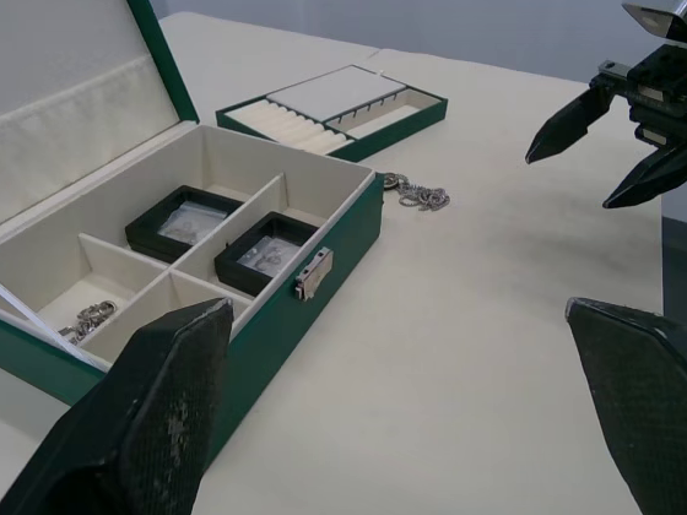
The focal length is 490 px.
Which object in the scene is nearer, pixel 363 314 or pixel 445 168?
pixel 363 314

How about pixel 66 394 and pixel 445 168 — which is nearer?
pixel 66 394

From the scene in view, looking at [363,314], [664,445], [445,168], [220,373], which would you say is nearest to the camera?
[664,445]

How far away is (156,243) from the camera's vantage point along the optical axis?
35.0 centimetres

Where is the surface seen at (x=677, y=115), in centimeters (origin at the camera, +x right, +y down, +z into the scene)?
(20.5, -8.7, 28.7)

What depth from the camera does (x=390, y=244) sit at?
383 millimetres

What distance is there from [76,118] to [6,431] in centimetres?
20.5

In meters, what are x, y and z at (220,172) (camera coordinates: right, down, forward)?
(-0.107, -0.074, 0.422)

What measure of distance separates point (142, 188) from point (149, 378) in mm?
332

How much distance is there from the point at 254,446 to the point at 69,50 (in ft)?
0.941

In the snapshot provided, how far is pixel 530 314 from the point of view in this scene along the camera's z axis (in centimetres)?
32.5

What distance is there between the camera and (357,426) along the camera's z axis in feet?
0.871

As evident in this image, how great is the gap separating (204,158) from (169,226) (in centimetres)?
7.4

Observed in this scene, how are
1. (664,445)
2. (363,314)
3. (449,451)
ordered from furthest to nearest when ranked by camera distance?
(363,314) → (449,451) → (664,445)

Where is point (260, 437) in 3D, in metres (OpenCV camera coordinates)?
(-0.045, 0.098, 0.261)

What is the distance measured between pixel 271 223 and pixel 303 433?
16.5cm

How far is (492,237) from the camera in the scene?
39.0 centimetres

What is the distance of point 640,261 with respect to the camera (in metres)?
0.364

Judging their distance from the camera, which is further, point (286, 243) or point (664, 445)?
point (286, 243)

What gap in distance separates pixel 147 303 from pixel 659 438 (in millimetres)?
273

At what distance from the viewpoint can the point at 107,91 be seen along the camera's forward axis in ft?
1.165

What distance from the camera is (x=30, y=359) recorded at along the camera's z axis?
0.824ft

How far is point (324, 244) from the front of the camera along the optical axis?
30.1cm
